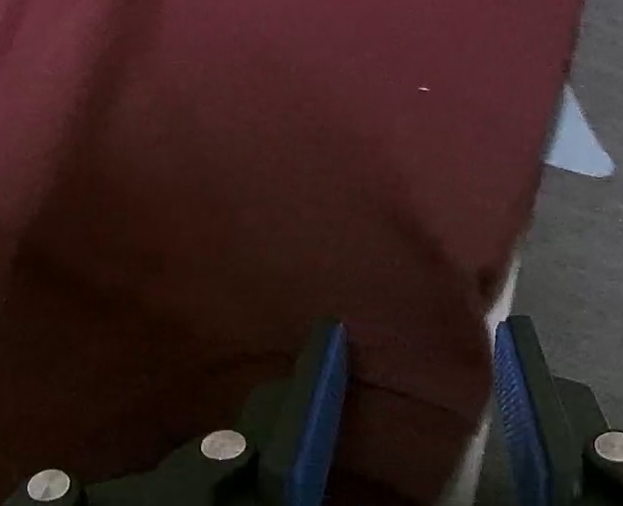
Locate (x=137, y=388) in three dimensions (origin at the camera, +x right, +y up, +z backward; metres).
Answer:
(-0.046, -0.036, -0.148)

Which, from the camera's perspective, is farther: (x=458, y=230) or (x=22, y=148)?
(x=22, y=148)

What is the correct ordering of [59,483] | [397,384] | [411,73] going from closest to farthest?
[59,483] < [397,384] < [411,73]

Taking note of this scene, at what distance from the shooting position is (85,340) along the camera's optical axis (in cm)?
15.6

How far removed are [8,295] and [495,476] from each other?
148 millimetres

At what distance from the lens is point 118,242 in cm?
16.2

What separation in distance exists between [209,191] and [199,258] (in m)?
0.02

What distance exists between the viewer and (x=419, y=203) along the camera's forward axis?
14.1 centimetres

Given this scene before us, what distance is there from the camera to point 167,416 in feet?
0.47

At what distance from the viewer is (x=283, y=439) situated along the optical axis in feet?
0.28

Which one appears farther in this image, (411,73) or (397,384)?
(411,73)

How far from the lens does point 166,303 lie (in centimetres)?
15.2

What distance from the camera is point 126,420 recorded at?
14.6 cm

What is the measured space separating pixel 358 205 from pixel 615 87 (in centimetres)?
7.9

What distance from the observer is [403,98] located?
0.15 m

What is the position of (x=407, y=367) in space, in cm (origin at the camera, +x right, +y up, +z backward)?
(2.1, -2.6, -13.1)

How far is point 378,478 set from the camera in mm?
126

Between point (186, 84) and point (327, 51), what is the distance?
46mm

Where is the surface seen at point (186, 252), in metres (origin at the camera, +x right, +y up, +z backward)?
(-0.033, 0.000, -0.155)

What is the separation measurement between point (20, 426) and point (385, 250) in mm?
117

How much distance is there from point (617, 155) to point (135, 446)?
5.75 inches

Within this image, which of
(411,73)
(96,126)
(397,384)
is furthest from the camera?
(96,126)
